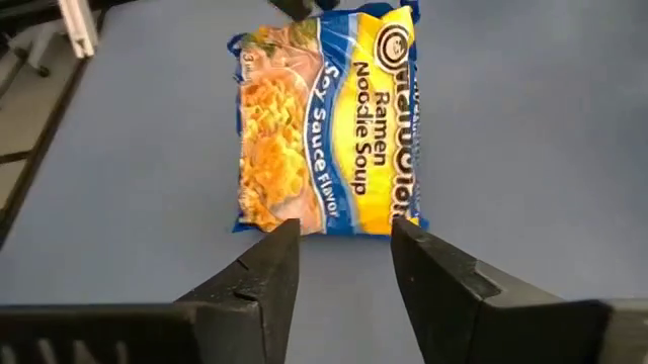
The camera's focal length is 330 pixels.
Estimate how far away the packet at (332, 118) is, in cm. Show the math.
Actual size ≈ 9.2 cm
Endpoints: (239, 119), (419, 118)
Size in the image = √((419 - 239)² + (119 - 118)²) = 180 px
Distance from the camera = focal length · actual size / size in the image = 330 · 9.2 / 180 = 16.9 cm
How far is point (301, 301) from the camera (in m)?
0.185
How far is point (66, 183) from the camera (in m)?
0.264
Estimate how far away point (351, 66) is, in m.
0.162
